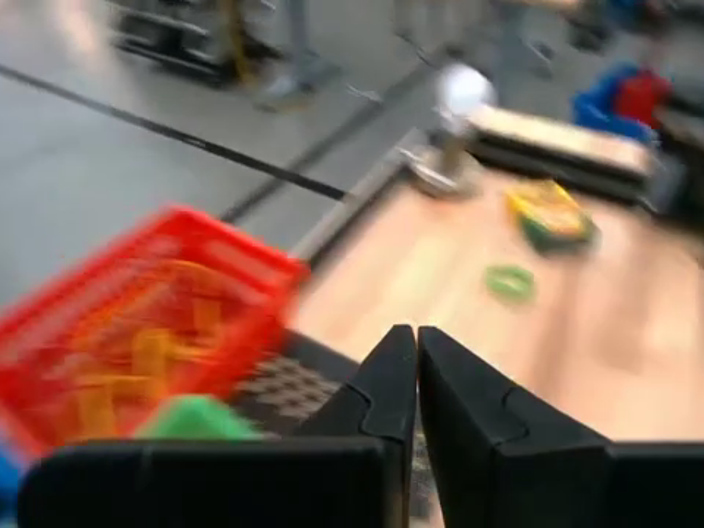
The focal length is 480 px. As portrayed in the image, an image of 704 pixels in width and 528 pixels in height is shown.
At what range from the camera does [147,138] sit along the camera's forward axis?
2491mm

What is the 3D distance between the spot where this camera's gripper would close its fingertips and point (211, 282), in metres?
0.242

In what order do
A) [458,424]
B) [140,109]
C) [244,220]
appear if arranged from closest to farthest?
1. [458,424]
2. [244,220]
3. [140,109]

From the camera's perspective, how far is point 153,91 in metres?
2.884

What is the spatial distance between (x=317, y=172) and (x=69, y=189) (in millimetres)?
1113

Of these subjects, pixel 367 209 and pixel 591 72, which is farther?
pixel 591 72

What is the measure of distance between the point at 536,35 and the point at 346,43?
1.315 metres

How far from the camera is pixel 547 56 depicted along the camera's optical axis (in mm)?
3040

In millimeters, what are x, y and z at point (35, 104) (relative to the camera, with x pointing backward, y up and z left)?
(-2798, 915, 1816)

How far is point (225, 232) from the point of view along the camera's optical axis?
0.302m

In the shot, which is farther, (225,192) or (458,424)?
(225,192)

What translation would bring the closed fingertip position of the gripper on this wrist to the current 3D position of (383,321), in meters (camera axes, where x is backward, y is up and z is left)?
(-0.381, -0.040, -0.018)

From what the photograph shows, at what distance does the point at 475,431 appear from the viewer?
0.062 metres

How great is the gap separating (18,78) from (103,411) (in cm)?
365.4

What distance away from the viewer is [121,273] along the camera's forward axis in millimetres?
299

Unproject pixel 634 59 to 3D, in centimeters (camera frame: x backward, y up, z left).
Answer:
(-291.2, 129.5, -178.6)

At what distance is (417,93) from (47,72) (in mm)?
2360

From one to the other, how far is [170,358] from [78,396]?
2.04 inches

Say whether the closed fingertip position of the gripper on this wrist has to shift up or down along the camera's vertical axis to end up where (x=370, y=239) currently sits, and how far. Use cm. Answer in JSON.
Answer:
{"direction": "up", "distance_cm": 5.0}

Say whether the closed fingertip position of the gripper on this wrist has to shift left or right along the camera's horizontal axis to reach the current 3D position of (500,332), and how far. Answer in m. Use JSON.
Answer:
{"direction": "right", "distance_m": 0.136}

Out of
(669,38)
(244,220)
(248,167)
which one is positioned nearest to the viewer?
(244,220)

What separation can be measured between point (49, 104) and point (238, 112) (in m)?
1.110

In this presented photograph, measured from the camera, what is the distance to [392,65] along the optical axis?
3073 mm

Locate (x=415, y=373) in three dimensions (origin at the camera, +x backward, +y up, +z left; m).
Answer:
(-0.084, -0.019, -0.011)

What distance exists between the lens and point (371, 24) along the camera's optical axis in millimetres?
3587

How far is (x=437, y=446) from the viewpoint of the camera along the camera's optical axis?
0.085m
